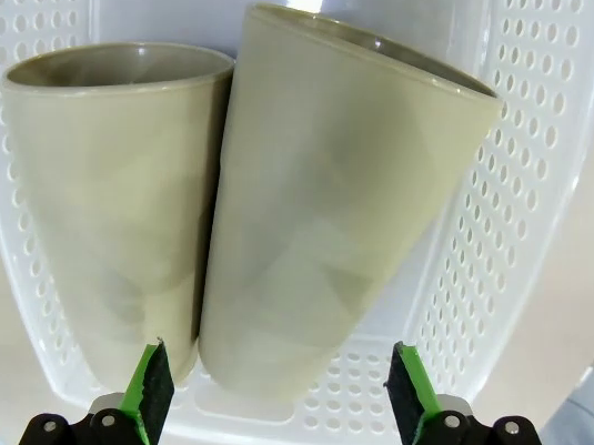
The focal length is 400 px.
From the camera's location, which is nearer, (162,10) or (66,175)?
(66,175)

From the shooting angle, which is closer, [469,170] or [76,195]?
[76,195]

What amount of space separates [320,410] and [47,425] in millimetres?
146

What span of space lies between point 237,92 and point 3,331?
308 mm

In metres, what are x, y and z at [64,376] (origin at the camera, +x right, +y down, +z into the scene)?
(-0.128, 0.085, 0.186)

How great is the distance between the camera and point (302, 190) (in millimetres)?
107

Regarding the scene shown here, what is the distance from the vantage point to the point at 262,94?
102 mm

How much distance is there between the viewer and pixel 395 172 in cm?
9.9

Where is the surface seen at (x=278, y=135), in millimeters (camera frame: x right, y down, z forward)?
(-5, -23, 104)

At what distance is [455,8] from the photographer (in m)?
0.16

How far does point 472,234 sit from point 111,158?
155 mm

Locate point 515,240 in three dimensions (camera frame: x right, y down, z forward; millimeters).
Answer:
(84, 6, 139)

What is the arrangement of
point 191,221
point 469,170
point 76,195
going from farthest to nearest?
point 469,170, point 191,221, point 76,195

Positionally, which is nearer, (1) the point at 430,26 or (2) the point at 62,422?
(2) the point at 62,422

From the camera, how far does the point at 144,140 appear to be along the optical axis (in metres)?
0.10

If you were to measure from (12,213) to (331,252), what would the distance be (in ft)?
0.45

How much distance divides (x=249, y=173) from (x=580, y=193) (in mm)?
189

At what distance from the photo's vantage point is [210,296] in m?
0.15

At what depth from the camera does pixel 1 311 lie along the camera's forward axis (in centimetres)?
25.9

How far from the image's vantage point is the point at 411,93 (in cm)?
8.6

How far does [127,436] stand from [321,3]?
0.578 ft

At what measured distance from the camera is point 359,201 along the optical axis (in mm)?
105

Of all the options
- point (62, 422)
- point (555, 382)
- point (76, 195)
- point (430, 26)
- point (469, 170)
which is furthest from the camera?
point (555, 382)
